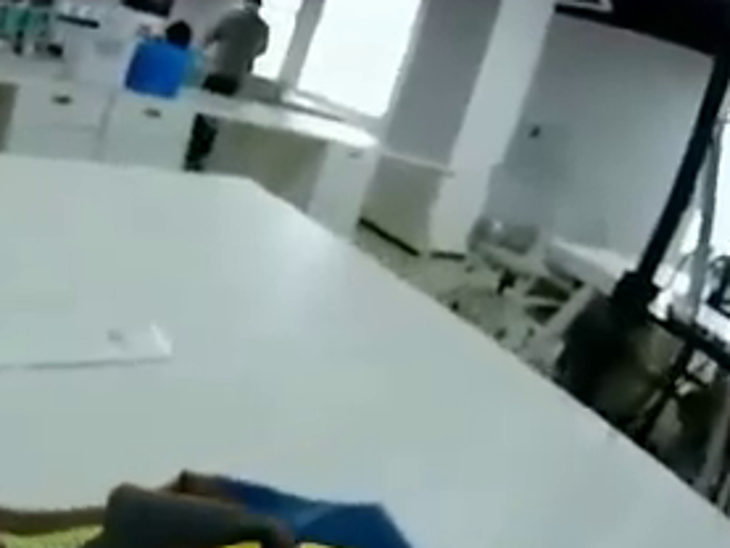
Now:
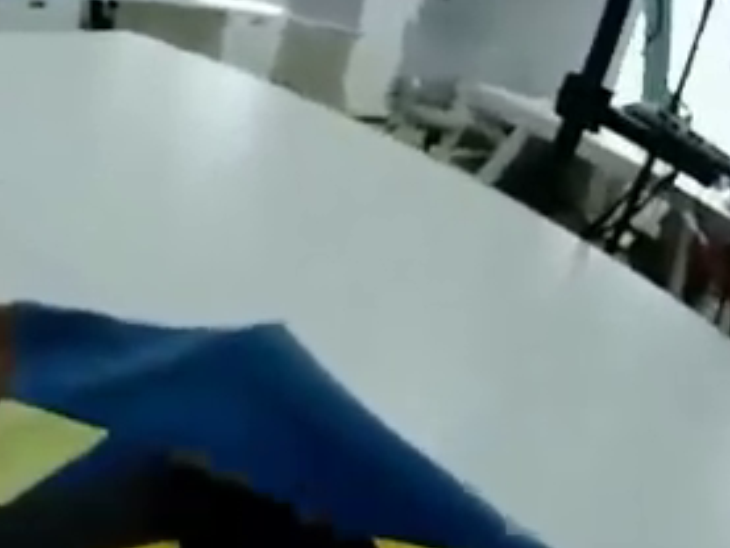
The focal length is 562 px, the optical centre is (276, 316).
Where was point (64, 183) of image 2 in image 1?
[225, 366]
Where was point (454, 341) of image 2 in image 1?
[487, 519]
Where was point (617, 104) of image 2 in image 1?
[663, 301]
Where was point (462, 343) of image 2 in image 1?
[492, 521]
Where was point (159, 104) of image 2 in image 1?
[284, 283]
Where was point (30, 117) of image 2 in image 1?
[186, 288]
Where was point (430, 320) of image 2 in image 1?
[473, 502]
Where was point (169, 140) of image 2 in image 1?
[296, 329]
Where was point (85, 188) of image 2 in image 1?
[241, 374]
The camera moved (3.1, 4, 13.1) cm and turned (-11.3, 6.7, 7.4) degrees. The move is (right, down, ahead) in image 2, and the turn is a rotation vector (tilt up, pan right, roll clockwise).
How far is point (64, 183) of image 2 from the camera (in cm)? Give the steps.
Match in image 1: (225, 366)
Lens distortion: too large to triangulate
Depth ≈ 30.5 cm
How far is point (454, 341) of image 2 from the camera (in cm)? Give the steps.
Match in image 1: (487, 519)
Lens distortion: too large to triangulate
Depth ≈ 25.9 cm
